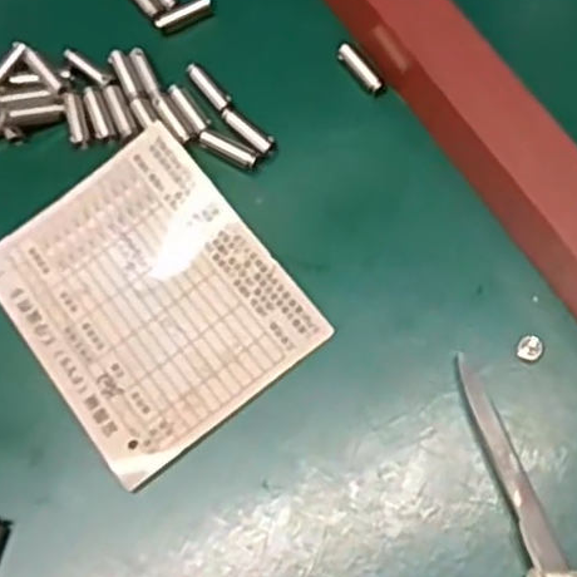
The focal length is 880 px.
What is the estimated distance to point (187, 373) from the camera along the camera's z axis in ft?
1.027

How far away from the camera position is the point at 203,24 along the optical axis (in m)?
0.366

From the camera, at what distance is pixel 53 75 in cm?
35.4

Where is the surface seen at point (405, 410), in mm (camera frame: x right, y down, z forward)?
(41, 42, 308)

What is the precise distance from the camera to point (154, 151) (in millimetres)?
340

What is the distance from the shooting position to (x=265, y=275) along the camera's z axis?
32.6cm

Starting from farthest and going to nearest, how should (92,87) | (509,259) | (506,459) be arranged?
1. (92,87)
2. (509,259)
3. (506,459)

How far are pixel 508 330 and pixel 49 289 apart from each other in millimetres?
169

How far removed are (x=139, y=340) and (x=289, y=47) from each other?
133 millimetres

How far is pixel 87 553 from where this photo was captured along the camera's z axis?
11.73 inches

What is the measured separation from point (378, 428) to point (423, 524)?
0.035 metres

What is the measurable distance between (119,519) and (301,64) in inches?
7.29

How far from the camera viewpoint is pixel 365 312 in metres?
0.318

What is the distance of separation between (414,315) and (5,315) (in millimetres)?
150

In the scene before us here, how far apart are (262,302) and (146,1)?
0.143 m

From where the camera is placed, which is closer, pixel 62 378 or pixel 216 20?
pixel 62 378

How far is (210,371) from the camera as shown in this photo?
313mm

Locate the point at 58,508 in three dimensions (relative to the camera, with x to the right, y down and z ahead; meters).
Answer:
(-0.077, 0.074, 0.303)

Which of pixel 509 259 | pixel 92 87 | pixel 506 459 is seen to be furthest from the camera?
pixel 92 87

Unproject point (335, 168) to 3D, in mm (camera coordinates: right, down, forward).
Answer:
(18, -46, 335)

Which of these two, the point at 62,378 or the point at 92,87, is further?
the point at 92,87

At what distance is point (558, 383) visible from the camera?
30.6 centimetres

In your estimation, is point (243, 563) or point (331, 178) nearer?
point (243, 563)
